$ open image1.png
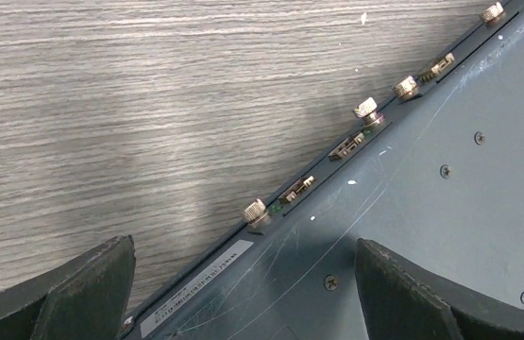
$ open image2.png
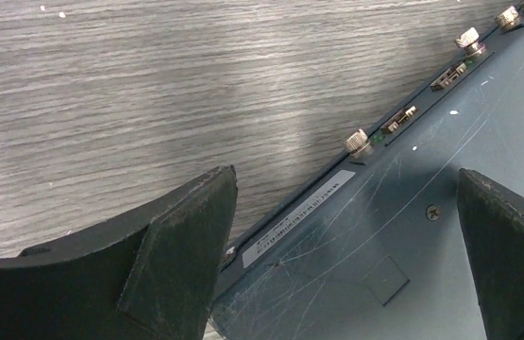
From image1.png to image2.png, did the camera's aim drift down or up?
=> down
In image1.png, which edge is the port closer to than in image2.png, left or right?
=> left
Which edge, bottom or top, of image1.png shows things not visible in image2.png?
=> top
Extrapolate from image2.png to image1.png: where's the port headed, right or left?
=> left
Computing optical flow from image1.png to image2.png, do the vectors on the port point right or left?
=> right
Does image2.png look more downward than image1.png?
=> yes
